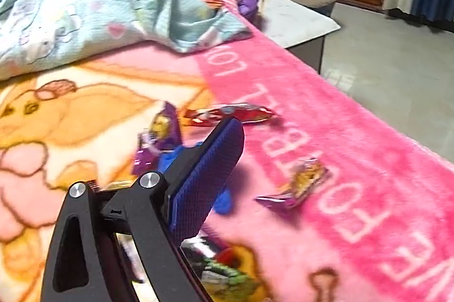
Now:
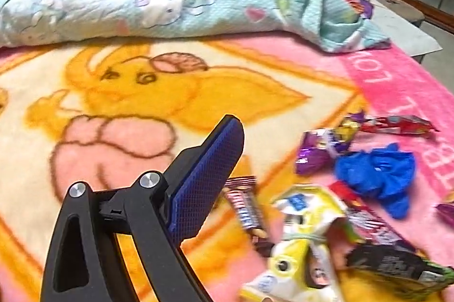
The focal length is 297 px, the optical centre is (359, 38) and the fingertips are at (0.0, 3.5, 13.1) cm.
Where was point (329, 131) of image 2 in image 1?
[149, 130]
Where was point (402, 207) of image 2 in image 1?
[222, 202]
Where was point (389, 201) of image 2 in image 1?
[214, 196]
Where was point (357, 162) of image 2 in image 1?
[176, 158]
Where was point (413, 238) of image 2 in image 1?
[240, 236]
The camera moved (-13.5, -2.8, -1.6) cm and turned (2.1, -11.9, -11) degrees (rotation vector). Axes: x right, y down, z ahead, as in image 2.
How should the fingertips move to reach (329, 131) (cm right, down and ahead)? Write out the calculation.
Match in image 1: (149, 130)
Lens distortion: too large to triangulate
Depth ≈ 26.9 cm
Right of the camera ≈ -2.9 cm
Down from the camera ≈ 8.8 cm
From the fingertips = (right, down, depth) - fingertips = (-2.9, 8.8, 26.9) - (0.0, 3.5, 13.1) = (-2.9, 5.3, 13.8) cm
Is that point where the fingertips would close? no
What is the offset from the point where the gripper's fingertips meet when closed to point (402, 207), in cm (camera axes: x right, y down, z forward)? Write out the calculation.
Match in image 1: (222, 202)
Lens distortion: too large to triangulate
Depth ≈ 23.5 cm
Right of the camera ≈ 3.8 cm
Down from the camera ≈ 15.3 cm
From the fingertips = (right, down, depth) - fingertips = (3.8, 15.3, 23.5) - (0.0, 3.5, 13.1) = (3.8, 11.8, 10.4) cm
Is that point where the fingertips would close? no
